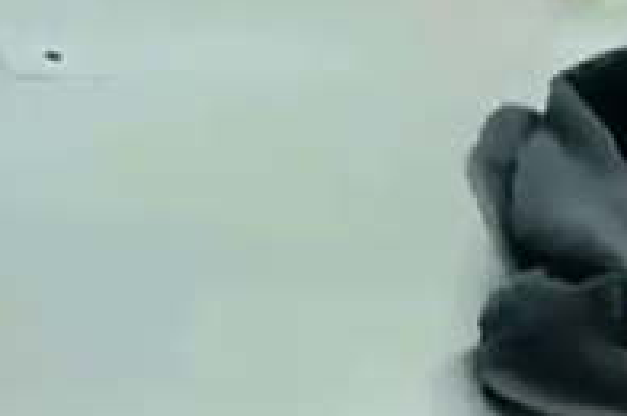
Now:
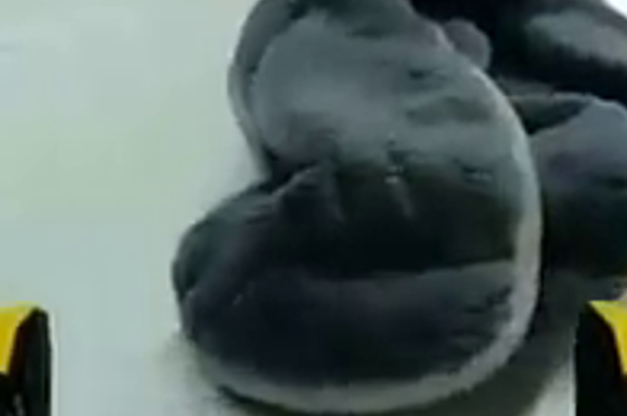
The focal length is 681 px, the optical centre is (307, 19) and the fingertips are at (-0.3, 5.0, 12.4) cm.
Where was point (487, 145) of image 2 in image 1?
out of view
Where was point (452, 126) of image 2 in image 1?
out of view
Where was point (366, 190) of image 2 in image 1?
out of view
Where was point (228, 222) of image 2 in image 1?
[535, 291]
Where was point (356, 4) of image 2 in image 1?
[582, 138]
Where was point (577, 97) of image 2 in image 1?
out of view
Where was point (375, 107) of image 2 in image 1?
[622, 238]
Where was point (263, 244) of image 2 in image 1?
[564, 314]
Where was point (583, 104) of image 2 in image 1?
out of view
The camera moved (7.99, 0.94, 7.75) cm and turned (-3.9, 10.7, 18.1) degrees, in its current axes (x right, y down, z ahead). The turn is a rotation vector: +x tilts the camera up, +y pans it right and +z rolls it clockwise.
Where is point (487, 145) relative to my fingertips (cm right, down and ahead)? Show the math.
In image 1: out of view, so can't triangulate
Depth ≈ 16.7 cm
Right of the camera ≈ 4.6 cm
Down from the camera ≈ 3.2 cm
Offset = (right, down, depth) − fingertips = (4.6, 3.2, 16.7) − (-0.3, 5.0, 12.4) = (4.9, -1.8, 4.3) cm
Between the fingers? no
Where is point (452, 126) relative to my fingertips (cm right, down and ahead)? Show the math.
In image 1: out of view, so can't triangulate
Depth ≈ 17.8 cm
Right of the camera ≈ 3.9 cm
Down from the camera ≈ 2.9 cm
Offset = (right, down, depth) − fingertips = (3.9, 2.9, 17.8) − (-0.3, 5.0, 12.4) = (4.2, -2.1, 5.4) cm
Between the fingers? no
